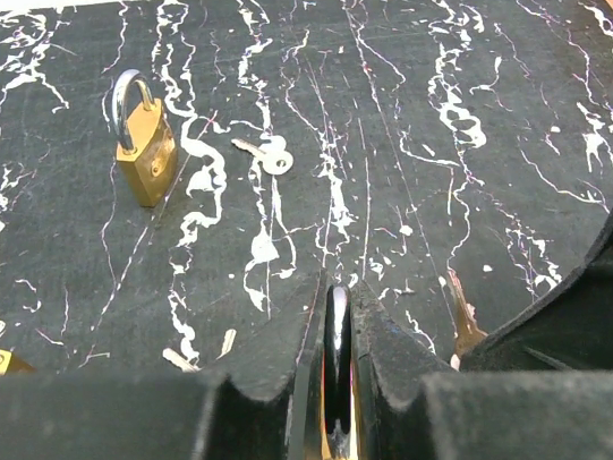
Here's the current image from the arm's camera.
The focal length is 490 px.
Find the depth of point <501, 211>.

28.1cm

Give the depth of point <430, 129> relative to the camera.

31.9cm

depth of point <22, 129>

32.5cm

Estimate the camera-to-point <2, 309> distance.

25.4cm

